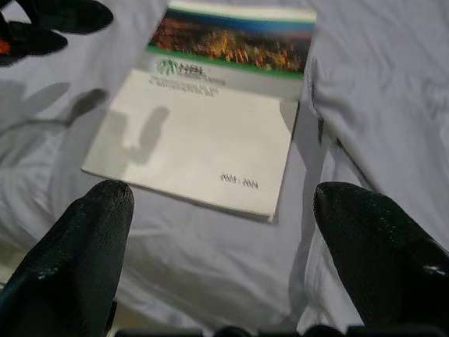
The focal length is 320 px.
How is the book positioned relative to the camera? Give its x, y, z in millimetres, where the axes are x forward, y right, z up. (331, -6, 51)
